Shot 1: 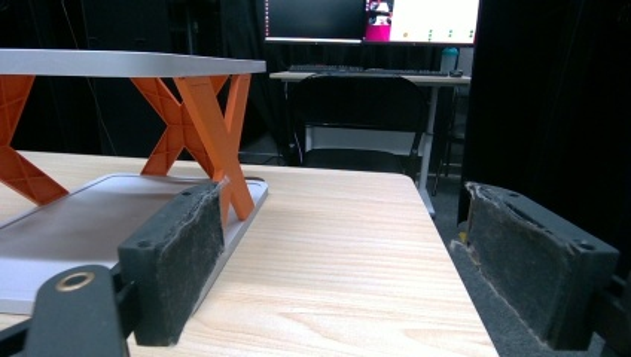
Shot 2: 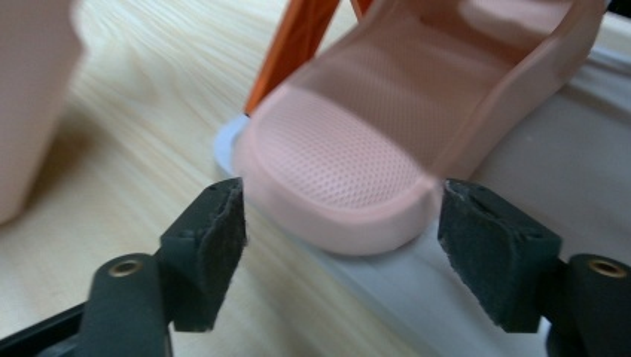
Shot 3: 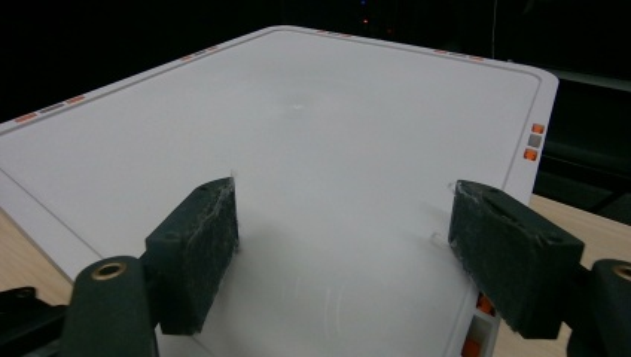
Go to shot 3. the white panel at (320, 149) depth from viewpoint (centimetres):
16
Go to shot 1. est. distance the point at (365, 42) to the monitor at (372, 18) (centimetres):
13
